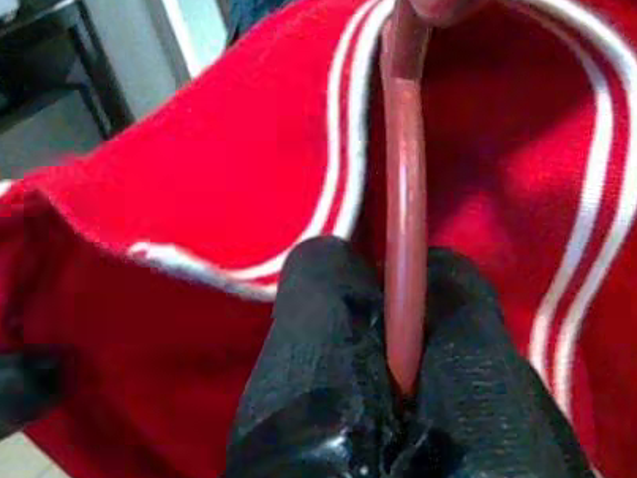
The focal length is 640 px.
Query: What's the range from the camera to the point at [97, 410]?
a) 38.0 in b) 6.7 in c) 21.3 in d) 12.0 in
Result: b) 6.7 in
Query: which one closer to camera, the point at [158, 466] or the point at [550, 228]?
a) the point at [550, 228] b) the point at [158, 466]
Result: a) the point at [550, 228]
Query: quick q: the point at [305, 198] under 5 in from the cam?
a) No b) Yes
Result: b) Yes
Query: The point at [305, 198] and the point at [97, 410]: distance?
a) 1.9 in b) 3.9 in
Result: b) 3.9 in
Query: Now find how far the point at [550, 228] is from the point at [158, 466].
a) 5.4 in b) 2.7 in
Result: a) 5.4 in
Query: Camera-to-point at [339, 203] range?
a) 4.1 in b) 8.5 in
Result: a) 4.1 in
